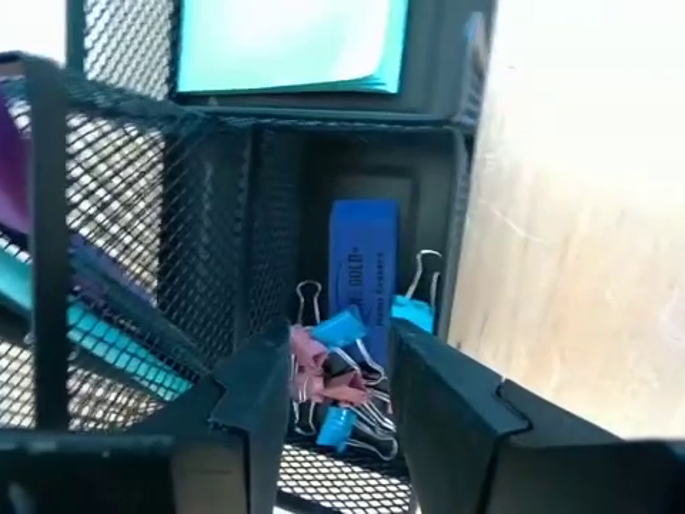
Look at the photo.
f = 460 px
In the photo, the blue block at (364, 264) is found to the right of the gripper.
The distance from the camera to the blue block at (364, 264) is 148 mm.
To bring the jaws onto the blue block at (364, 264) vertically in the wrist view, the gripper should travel 4 mm up.
